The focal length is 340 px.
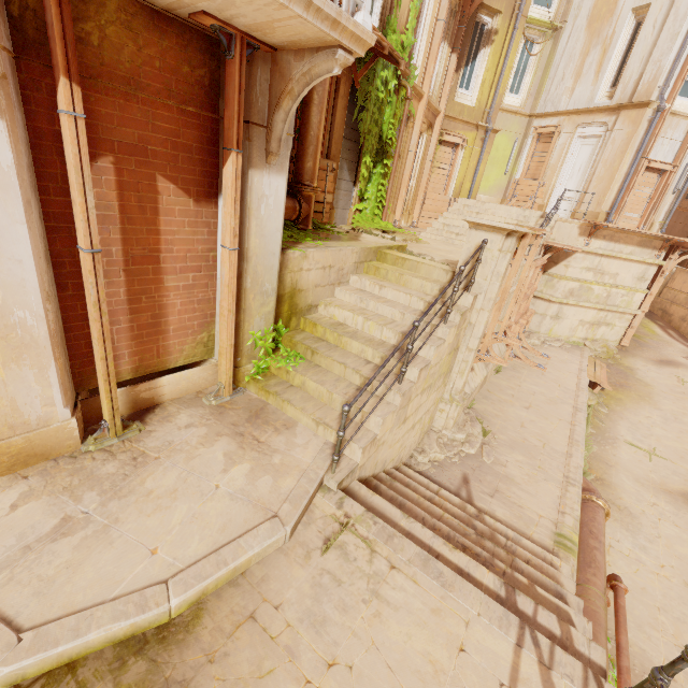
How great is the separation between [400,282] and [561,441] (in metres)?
5.75

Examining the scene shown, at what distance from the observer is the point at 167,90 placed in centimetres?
356

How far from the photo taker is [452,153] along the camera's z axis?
15508 millimetres

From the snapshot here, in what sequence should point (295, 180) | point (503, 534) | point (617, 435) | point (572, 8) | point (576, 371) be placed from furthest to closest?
point (572, 8) > point (576, 371) > point (617, 435) > point (295, 180) > point (503, 534)

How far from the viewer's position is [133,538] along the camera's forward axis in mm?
3100

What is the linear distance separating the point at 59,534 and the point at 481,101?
19014mm

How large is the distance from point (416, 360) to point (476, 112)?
14.9m

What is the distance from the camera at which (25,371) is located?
128 inches

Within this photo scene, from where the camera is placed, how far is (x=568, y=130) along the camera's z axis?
54.1 feet

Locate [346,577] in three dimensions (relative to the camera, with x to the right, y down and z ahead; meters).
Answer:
(0.03, 2.23, 3.28)

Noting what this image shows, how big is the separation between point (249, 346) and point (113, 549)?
9.64 ft

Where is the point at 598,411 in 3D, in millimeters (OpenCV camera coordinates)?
(8620, 2278, 11664)

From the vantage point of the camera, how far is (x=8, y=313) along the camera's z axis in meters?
3.00

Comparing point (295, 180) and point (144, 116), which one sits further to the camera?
point (295, 180)

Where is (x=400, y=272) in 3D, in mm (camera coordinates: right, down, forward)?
(1159, -1468, 7062)

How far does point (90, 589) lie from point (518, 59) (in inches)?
968

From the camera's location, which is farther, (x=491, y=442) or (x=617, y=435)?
(x=617, y=435)

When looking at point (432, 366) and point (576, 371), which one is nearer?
point (432, 366)

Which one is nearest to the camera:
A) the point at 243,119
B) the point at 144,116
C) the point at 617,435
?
the point at 144,116

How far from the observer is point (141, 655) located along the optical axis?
2.53 meters

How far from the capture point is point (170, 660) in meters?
2.53

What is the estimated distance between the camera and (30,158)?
2.96 metres

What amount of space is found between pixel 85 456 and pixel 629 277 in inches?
747
